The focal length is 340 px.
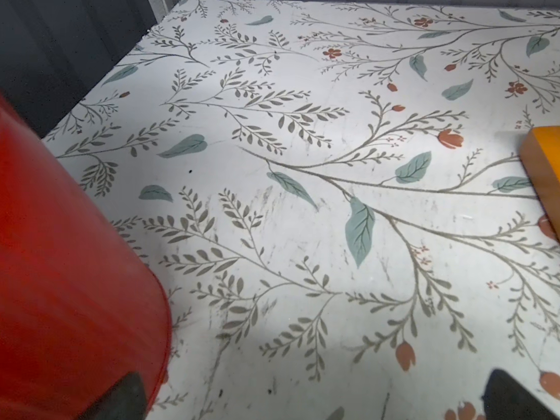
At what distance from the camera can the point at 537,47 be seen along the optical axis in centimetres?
25.1

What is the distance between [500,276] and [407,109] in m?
0.123

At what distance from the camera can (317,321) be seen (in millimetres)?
155

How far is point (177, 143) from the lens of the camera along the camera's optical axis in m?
0.241

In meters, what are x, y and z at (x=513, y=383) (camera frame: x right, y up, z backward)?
(0.059, -0.040, -0.081)

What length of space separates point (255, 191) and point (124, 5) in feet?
0.967

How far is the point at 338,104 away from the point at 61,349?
0.672 feet

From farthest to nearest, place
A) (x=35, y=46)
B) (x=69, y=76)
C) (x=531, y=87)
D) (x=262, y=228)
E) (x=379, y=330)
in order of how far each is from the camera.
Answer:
(x=69, y=76), (x=35, y=46), (x=531, y=87), (x=262, y=228), (x=379, y=330)

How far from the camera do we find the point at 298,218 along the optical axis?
19.0 centimetres

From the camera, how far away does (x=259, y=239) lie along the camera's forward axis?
18.5 centimetres

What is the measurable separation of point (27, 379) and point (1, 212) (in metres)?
0.041

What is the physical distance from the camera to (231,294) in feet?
0.557

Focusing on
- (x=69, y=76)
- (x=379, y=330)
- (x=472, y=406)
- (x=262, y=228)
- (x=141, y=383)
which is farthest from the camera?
(x=69, y=76)

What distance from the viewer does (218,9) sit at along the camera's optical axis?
35.7 centimetres

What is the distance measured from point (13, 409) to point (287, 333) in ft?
0.303

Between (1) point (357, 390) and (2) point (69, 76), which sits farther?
(2) point (69, 76)

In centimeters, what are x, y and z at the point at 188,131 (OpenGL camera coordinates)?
(-6.3, 5.2, -24.7)

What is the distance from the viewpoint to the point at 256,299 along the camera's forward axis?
166 millimetres

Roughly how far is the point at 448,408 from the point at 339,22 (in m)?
0.300

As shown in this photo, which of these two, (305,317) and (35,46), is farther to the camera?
(35,46)

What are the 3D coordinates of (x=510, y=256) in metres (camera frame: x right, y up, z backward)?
(0.112, -0.021, -0.156)

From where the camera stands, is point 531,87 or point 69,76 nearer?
point 531,87

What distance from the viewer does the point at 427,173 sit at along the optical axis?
0.193m
